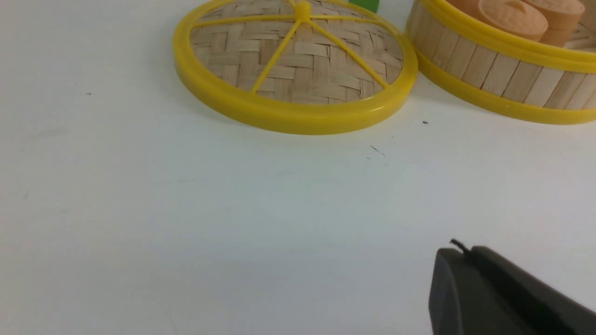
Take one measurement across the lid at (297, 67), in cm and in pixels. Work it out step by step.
Actual size: about 23.1 cm
Edge pixels: (177, 67), (416, 67)
Size in pixels = 416 - 177 = 239 px
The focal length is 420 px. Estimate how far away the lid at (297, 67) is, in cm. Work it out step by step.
Distance from the camera = focal length * actual size / size in pixels = 420 * 23.1 / 239 = 40.6 cm
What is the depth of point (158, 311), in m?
0.225
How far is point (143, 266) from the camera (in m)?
0.243
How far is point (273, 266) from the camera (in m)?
0.254
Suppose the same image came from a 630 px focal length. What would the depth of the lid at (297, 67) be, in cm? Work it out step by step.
Distance from the camera = focal length * actual size / size in pixels = 630 * 23.1 / 239 = 60.9 cm
